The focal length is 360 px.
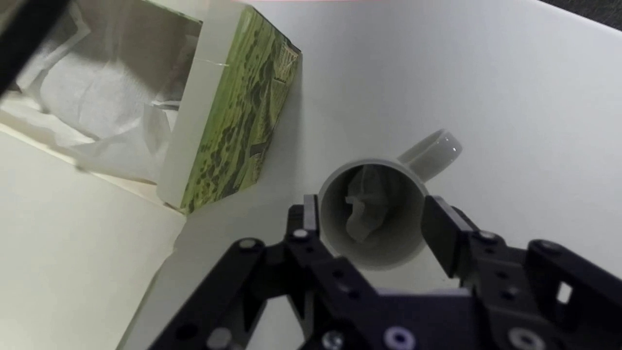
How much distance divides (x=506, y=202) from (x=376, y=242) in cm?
12.1

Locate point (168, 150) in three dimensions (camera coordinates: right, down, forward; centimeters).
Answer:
(-8.5, -1.5, 21.2)

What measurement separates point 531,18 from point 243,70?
0.221 metres

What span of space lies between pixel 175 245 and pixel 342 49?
20.6cm

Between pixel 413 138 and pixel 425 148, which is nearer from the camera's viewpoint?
pixel 425 148

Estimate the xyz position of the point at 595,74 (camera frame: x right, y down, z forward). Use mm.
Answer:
(211, -77, 266)

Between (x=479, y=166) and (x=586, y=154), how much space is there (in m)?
0.077

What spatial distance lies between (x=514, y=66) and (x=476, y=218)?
125 mm

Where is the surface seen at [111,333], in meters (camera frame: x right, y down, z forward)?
(-0.126, 0.098, 0.224)

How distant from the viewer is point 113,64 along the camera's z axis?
0.263 m

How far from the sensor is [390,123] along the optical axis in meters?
0.306

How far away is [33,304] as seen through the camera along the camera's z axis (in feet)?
0.764

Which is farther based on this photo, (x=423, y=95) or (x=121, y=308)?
(x=423, y=95)

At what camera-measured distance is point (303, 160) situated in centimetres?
33.0

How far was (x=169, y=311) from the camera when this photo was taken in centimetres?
39.1

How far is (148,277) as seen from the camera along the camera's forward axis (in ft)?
0.715

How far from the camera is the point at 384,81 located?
0.301m

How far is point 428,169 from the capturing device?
224 millimetres

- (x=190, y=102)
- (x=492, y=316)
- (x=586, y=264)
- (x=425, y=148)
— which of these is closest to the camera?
(x=492, y=316)

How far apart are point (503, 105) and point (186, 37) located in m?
0.253

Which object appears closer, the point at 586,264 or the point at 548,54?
the point at 586,264

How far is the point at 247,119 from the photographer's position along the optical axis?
25.3 cm

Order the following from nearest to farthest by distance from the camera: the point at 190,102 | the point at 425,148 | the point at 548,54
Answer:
the point at 190,102, the point at 425,148, the point at 548,54
